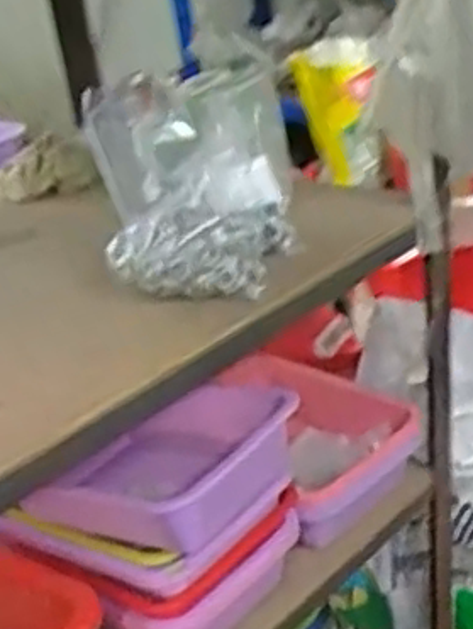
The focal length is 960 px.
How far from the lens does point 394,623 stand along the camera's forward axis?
1.437 m

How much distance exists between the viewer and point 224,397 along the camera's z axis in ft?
3.491

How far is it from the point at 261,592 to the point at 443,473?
1.151 feet

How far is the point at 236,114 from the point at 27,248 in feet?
0.946

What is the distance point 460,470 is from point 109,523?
0.583 m

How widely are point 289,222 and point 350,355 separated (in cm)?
52.7

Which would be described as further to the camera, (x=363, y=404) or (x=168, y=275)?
(x=363, y=404)

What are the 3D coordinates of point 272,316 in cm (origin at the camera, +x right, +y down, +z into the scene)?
(3.4, 0.2, 91.8)

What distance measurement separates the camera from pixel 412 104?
104.4 centimetres

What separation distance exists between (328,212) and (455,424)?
1.175 feet

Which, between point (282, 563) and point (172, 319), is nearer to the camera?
point (172, 319)

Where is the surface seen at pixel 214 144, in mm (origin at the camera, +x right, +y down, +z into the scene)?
(-21, -170, 1014)

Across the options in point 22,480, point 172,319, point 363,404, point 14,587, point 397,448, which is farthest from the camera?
point 363,404

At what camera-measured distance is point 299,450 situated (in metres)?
1.291

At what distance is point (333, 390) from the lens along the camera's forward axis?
126.6 cm

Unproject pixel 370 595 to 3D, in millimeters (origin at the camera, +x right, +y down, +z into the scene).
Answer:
(202, 427, 1409)

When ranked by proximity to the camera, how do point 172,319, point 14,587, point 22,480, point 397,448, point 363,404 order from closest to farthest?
point 22,480, point 172,319, point 14,587, point 397,448, point 363,404

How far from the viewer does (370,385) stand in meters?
1.291

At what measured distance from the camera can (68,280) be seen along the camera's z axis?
105.8 cm

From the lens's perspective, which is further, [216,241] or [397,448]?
[397,448]

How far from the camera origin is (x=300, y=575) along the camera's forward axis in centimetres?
109.5

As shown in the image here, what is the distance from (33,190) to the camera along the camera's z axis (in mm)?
1266

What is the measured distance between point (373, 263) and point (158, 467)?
1.134ft
